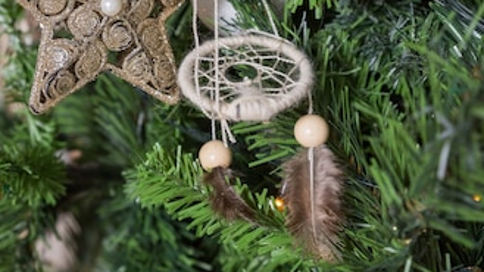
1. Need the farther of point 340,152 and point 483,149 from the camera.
point 340,152
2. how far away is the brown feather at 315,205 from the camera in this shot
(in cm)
66.4 centimeters
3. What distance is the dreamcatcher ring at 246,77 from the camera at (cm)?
71.7 centimeters
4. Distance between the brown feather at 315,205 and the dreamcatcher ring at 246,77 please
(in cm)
8.7 centimeters
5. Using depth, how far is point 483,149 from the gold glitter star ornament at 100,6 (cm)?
22.5 centimeters
